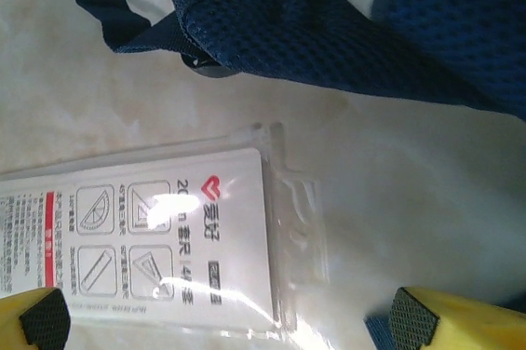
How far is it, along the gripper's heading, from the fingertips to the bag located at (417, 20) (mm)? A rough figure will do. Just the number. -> 27
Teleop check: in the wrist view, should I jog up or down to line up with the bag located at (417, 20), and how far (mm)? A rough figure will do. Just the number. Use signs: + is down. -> -66
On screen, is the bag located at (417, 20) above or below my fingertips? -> above
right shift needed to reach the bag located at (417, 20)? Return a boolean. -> true
